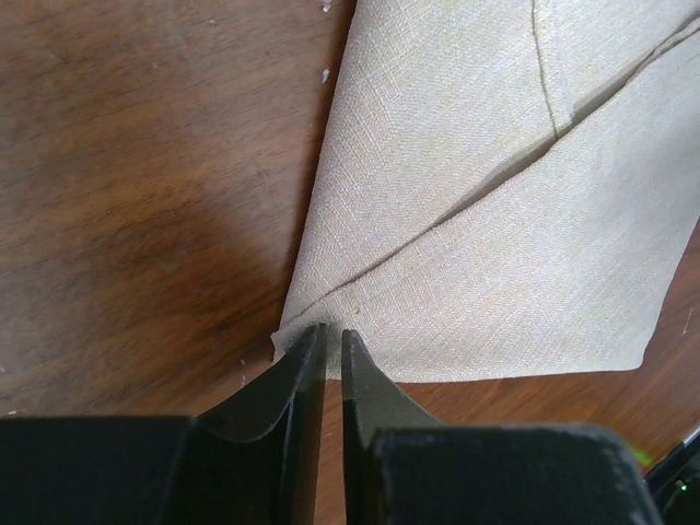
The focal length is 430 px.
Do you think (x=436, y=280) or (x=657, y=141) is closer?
(x=436, y=280)

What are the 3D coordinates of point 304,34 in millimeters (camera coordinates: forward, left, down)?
(122, 15, -67)

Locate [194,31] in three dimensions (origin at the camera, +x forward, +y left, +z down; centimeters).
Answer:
(11.0, 4.2, -6.1)

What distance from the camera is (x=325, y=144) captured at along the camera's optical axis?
0.447 ft

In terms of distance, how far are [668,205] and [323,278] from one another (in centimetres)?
21.4

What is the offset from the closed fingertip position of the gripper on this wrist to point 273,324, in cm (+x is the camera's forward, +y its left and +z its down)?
(0.4, 2.2, -0.4)

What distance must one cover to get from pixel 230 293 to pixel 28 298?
0.054 m

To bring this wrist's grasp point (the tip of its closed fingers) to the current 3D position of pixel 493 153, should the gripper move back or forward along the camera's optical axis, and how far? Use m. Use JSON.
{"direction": "forward", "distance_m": 0.021}

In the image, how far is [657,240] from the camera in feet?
0.813

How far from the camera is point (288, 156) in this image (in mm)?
133

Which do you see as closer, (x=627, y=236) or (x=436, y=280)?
(x=436, y=280)

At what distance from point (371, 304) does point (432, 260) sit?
1.20 inches

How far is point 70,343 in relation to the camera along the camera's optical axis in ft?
0.403

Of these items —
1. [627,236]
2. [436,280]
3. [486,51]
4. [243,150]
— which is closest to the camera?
[243,150]

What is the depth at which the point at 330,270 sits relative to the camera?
151mm

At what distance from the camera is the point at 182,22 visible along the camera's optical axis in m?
0.108

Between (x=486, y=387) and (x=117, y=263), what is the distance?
186 millimetres

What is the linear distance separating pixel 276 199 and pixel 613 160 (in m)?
0.165

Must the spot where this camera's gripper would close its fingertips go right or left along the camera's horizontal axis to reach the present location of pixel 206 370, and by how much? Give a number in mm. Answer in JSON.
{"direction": "left", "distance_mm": 44}

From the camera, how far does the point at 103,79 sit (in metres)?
0.105

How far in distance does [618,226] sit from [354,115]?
167 mm

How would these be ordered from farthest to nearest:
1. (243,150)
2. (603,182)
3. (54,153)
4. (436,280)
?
(603,182) > (436,280) > (243,150) > (54,153)

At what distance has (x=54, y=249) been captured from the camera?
0.113 metres

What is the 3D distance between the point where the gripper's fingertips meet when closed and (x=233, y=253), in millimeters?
44

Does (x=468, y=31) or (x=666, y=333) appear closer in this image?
(x=468, y=31)

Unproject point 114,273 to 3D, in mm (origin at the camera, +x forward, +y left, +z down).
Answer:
(122, 70, 2)

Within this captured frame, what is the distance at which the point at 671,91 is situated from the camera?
205 millimetres
